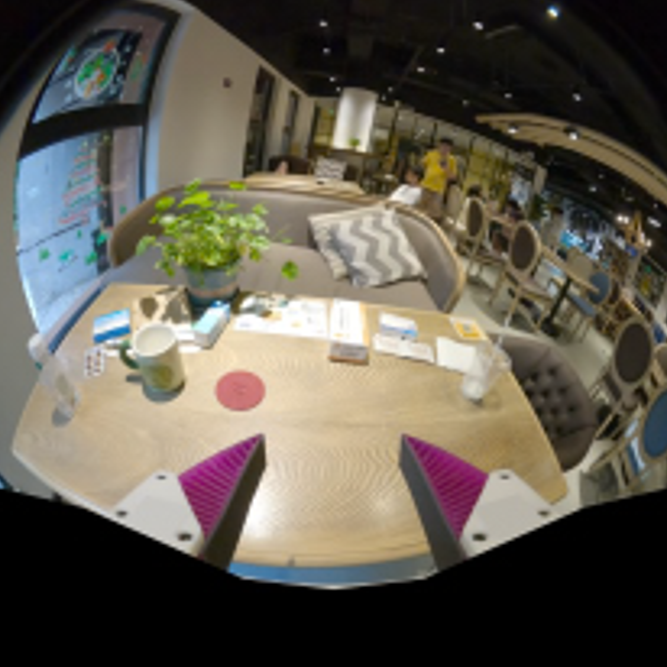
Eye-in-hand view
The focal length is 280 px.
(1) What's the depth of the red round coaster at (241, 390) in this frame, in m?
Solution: Close to 0.471 m.
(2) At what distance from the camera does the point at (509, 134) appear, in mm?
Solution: Somewhere near 4023 mm.
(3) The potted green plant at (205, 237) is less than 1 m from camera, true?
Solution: Yes
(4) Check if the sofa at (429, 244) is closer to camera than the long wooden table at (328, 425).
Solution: No
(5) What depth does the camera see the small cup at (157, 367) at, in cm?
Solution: Depth: 38.2 cm.
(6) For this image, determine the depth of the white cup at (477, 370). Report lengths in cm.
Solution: Around 51.6 cm.
